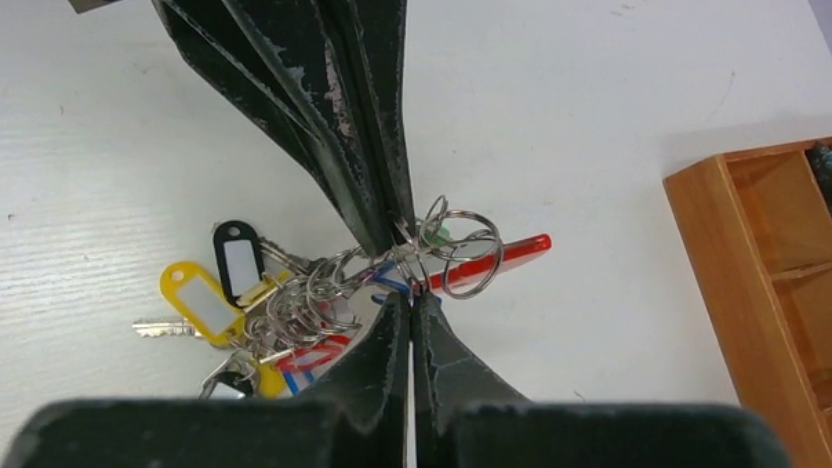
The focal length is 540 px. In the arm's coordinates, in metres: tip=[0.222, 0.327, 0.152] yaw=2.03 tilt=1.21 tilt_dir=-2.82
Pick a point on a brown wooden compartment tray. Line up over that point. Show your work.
Brown wooden compartment tray: at (737, 207)
Spot straight below the gripper: (317, 350)
Error right in the image: about 0.251 m
Error up in the image: about 0.091 m
Image right, in the arm's axes = (cos(yaw), sin(yaw)) = (cos(2.03), sin(2.03)) = (-0.443, 0.896)
Image up, in the arm's axes = (-sin(yaw), cos(yaw)) = (-0.896, -0.443)
Move = error right * image right + error up * image up = 0.251 * (-0.443, 0.896) + 0.091 * (-0.896, -0.443) = (-0.193, 0.185) m
Goal = tip + move = (0.222, 0.327) + (-0.193, 0.185) = (0.029, 0.512) m
Length of the move = sqrt((-0.193)^2 + 0.185^2) = 0.267 m
Lined up before the move (within 0.02 m)? 0.267 >= 0.02, so no
